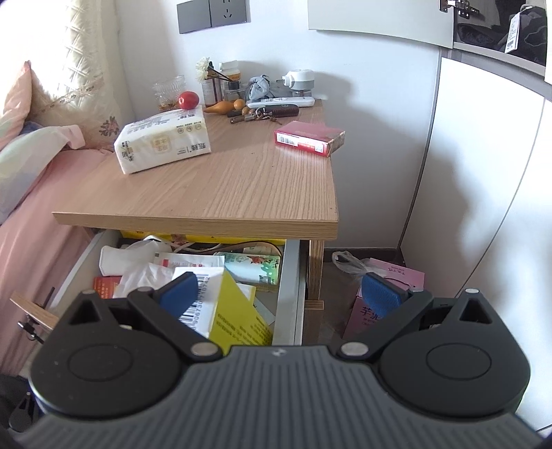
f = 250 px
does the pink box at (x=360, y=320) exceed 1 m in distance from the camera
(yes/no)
no
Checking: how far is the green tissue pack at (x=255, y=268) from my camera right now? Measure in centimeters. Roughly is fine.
about 32 cm
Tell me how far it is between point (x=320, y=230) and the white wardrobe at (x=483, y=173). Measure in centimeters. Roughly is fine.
about 37 cm
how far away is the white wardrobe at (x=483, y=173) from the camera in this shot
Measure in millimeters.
about 357 mm
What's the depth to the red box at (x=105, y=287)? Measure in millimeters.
about 298 mm
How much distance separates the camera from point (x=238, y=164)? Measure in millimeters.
about 312 mm
